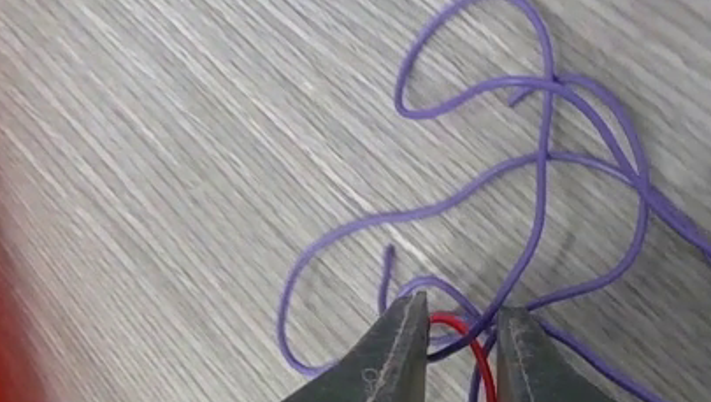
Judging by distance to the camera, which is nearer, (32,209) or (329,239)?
(329,239)

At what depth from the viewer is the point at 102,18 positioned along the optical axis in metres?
0.242

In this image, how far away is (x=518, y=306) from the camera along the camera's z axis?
0.159 meters

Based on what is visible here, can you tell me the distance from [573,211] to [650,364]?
35mm

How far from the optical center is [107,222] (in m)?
0.238

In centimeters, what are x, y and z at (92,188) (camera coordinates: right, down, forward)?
(-7.7, -0.3, 24.2)

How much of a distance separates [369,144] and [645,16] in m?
0.070

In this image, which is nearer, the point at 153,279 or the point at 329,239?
the point at 329,239

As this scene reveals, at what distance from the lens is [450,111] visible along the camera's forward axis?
17.1 cm

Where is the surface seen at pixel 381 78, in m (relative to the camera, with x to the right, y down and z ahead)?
(0.007, -0.029, 0.182)

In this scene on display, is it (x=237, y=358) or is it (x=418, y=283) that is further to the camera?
(x=237, y=358)

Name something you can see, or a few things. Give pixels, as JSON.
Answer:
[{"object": "tangled purple cable", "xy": [541, 162]}]

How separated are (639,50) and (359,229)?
77 millimetres

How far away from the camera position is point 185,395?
0.217 metres

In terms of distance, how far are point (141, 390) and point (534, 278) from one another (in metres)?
0.127

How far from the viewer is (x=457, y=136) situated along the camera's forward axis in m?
0.170

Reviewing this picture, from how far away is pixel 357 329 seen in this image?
0.184 metres

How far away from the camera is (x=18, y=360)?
0.261m
